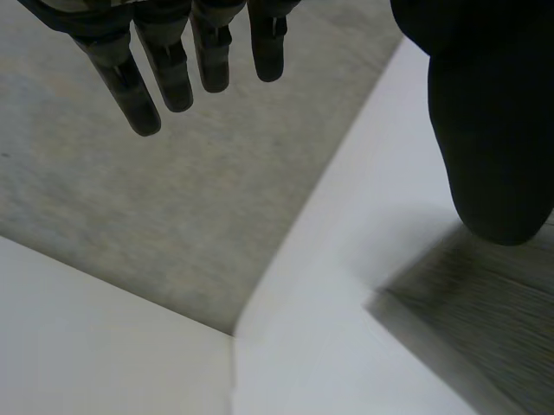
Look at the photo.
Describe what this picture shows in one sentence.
Dark robotic fingers reach in from the top and right edges over white surfaces, a mottled grey floor-like area and a blurry grey streaked surface at the lower right.
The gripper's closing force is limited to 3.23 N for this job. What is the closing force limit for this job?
3.23 N
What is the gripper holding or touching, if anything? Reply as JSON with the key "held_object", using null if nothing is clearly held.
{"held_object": null}
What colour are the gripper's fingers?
The gripper's fingers are black.
Need depth of the spot seen at (485, 302) from the camera.
Its depth is about 7.9 in.
